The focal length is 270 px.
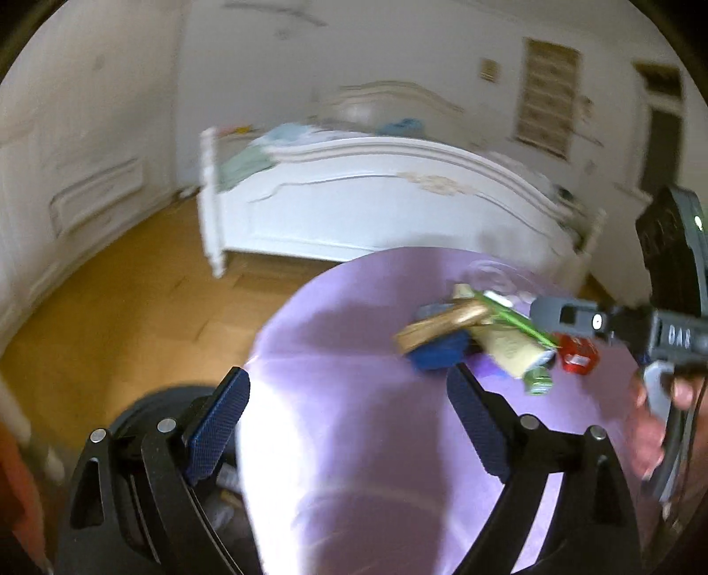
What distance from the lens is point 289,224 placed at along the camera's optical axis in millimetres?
1099

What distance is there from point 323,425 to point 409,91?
306.4 cm

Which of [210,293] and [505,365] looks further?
[210,293]

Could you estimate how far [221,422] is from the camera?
0.08m

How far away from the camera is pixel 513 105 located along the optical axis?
197.4 cm

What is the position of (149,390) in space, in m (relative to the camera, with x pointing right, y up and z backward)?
(-0.653, -0.314, -0.689)

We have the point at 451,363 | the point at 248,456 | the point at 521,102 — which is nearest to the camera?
the point at 248,456

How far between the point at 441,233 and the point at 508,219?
31.4 centimetres

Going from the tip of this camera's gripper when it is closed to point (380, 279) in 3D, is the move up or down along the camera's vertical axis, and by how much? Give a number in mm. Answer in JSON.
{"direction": "up", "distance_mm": 55}

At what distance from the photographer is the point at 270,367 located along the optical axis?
0.22 meters

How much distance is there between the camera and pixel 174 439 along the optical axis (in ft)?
0.20

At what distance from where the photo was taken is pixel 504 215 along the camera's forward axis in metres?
0.97

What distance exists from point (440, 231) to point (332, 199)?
0.46 metres

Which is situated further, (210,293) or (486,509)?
(210,293)

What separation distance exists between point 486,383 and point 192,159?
2.84m

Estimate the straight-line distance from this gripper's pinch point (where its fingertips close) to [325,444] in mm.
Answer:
81

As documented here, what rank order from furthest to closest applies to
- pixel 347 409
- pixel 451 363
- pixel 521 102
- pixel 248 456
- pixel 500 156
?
pixel 521 102 → pixel 500 156 → pixel 451 363 → pixel 347 409 → pixel 248 456

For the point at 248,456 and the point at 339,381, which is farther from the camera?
the point at 339,381

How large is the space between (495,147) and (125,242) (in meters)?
3.56

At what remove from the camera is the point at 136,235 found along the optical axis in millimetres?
1520

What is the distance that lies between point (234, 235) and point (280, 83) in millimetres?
2182

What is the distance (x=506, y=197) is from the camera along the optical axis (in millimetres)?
927

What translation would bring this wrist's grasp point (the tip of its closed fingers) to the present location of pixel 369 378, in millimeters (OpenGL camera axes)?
(19, -37, -97)

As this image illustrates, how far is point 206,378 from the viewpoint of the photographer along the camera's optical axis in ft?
2.57

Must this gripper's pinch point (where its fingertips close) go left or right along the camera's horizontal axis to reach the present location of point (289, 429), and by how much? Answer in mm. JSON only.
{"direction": "left", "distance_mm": 41}

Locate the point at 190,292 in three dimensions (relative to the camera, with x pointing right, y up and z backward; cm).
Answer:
(-72.6, 1.3, -111.4)

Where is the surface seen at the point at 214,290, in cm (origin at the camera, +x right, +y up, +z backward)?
(-60.7, 2.3, -114.9)
